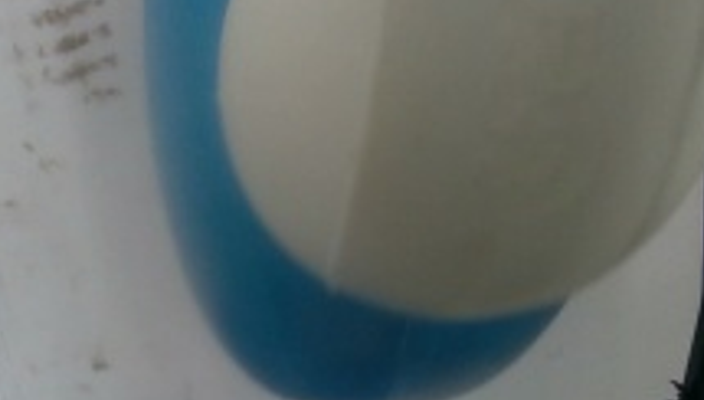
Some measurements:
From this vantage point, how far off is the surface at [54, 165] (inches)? 10.9 inches.
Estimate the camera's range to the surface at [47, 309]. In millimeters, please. 290 millimeters.
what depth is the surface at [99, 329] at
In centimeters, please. 29.4 centimeters.
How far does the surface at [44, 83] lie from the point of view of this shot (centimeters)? 27.0 centimeters.
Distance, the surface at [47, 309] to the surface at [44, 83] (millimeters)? 96 millimeters.
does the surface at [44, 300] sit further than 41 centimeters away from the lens No.
